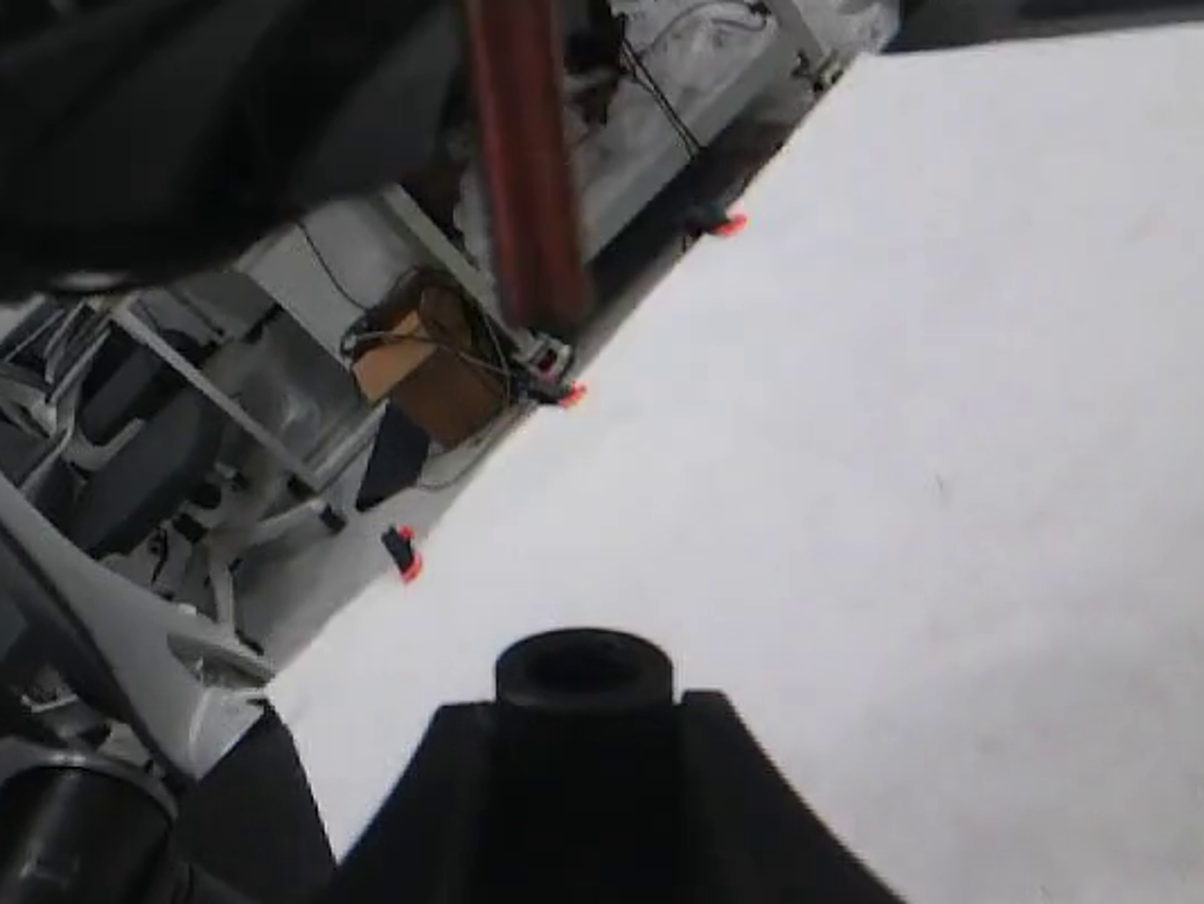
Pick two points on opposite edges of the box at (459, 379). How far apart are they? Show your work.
Physical span ~ 31.3 cm
Opposite edges: (388, 329), (502, 410)
Apparent span = sqrt((502 - 388)**2 + (410 - 329)**2) = 140 px
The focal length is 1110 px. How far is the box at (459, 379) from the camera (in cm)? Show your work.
Depth = focal length * physical span / apparent span = 1110 * 31.3 / 140 = 248.2 cm
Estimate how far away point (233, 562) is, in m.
2.896
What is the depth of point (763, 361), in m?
0.631
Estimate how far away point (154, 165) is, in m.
0.140
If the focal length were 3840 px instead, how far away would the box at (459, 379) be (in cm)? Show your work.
Depth = focal length * physical span / apparent span = 3840 * 31.3 / 140 = 858.5 cm
